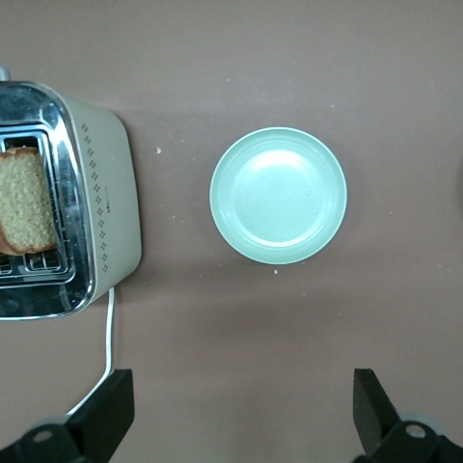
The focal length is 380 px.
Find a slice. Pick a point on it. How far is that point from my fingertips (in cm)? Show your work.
Where the fingertips would meet: at (244, 377), depth ≈ 16.4 cm
Slice: at (11, 190), depth ≈ 36.0 cm
Forward = object depth − fingertip depth = 36.0 − 16.4 = 19.6 cm
Right of the fingertips ≈ -24.0 cm
Down from the fingertips ≈ -10.6 cm
Distance = √(forward² + right² + down²) = √(19.6² + (-24.0)² + (-10.6)²) = 32.7 cm
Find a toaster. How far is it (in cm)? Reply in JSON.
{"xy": [79, 139], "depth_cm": 39.2}
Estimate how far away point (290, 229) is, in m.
0.567
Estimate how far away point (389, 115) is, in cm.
54.9
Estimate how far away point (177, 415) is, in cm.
62.6
